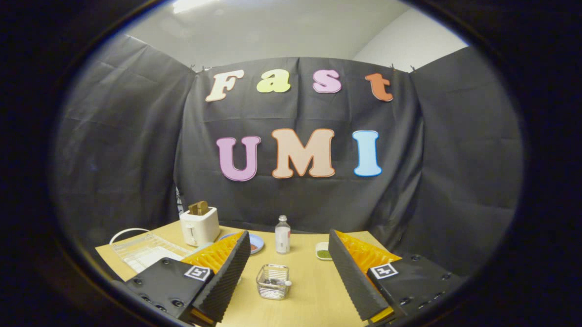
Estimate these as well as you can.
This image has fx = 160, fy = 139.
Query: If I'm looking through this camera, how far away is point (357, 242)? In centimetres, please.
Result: 10.3 cm
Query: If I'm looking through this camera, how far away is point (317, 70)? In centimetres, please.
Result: 99.0 cm
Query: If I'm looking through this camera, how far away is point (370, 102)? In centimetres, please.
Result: 91.2 cm
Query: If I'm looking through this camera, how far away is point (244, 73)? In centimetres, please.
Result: 101.4 cm
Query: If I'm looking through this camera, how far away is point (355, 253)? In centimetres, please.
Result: 9.0 cm
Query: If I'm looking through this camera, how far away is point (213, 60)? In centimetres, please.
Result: 119.8 cm
